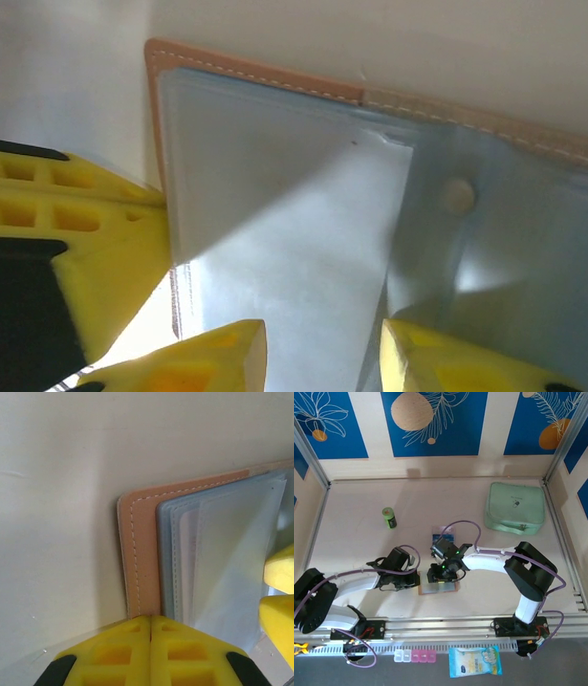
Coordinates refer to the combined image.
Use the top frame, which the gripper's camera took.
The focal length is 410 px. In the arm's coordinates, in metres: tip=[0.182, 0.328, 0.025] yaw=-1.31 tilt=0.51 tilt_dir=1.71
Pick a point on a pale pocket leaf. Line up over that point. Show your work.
Pale pocket leaf: at (288, 256)
Spot straight below the gripper: (341, 318)
Gap right in the image ≈ -0.014 m
Gap up in the image ≈ 0.014 m
Image right, in the arm's axes = (cos(yaw), sin(yaw)) = (cos(-1.31), sin(-1.31)) = (0.258, -0.966)
Image up, in the arm's axes = (-sin(yaw), cos(yaw)) = (0.966, 0.258)
Move = gap right × image right + gap up × image up = -0.014 × (0.258, -0.966) + 0.014 × (0.966, 0.258) = (0.010, 0.017) m
Goal = tip + move = (0.182, 0.328) + (0.010, 0.017) = (0.192, 0.345) m
Length of the move = √(0.010² + 0.017²) = 0.01972 m
Lined up before the move (within 0.02 m)? 0.01972 < 0.02, so yes
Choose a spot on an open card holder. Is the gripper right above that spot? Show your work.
Open card holder: at (248, 72)
Spot straight below the gripper: (341, 318)
Gap right in the image ≈ -0.025 m
Gap up in the image ≈ 0.056 m
Image right, in the arm's axes = (cos(yaw), sin(yaw)) = (cos(-1.31), sin(-1.31)) = (0.258, -0.966)
Image up, in the arm's axes = (-sin(yaw), cos(yaw)) = (0.966, 0.258)
Move = gap right × image right + gap up × image up = -0.025 × (0.258, -0.966) + 0.056 × (0.966, 0.258) = (0.048, 0.039) m
Goal = tip + move = (0.182, 0.328) + (0.048, 0.039) = (0.230, 0.367) m
Length of the move = √(0.048² + 0.039²) = 0.062 m
Lined up (within 0.02 m)? 0.062 ≥ 0.02, so no
